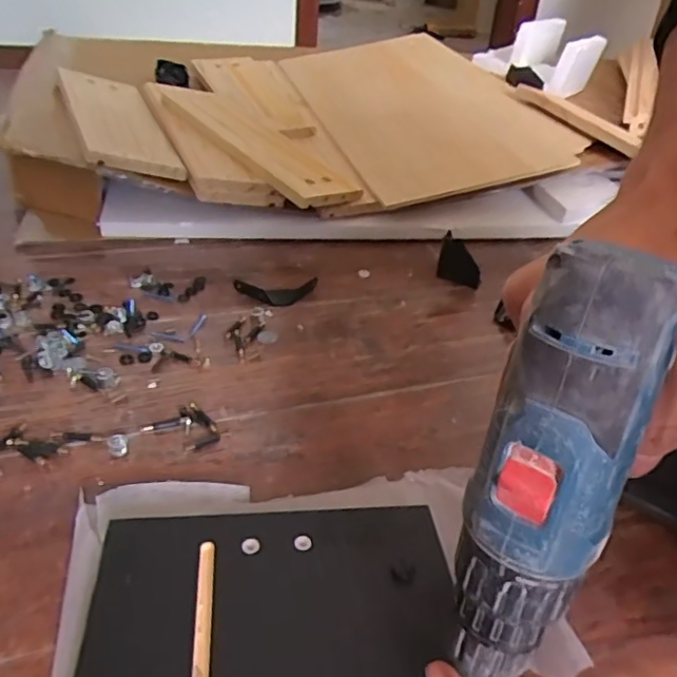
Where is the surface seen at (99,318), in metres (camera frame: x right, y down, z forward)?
(-0.235, -0.019, 0.597)

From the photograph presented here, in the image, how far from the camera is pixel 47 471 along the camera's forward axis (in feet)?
1.455

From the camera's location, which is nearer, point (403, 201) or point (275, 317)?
point (275, 317)

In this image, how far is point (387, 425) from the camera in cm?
52.1

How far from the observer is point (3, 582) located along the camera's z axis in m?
0.374

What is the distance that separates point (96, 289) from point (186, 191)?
0.540 ft

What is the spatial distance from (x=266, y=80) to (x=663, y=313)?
997 mm

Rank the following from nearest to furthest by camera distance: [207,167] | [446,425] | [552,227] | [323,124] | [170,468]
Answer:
[170,468]
[446,425]
[207,167]
[552,227]
[323,124]

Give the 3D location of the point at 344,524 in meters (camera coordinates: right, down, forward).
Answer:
(0.004, 0.122, 0.396)

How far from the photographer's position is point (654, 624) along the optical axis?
15.36 inches

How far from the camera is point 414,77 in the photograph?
1043 mm

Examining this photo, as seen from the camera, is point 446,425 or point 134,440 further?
point 446,425

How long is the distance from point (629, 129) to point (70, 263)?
84.0 centimetres

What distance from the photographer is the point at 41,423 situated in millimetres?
480

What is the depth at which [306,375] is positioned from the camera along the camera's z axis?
1.876 feet

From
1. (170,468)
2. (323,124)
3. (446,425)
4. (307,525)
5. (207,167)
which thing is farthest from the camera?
(323,124)

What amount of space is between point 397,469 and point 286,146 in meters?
0.530

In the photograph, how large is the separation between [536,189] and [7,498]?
29.28 inches

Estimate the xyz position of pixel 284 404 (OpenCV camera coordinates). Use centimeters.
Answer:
(-4.8, 5.8, 53.6)

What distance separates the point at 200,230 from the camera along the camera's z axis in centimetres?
76.2

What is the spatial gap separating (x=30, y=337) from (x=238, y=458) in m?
0.248

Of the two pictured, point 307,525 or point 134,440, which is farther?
point 134,440

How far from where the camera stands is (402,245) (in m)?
0.814
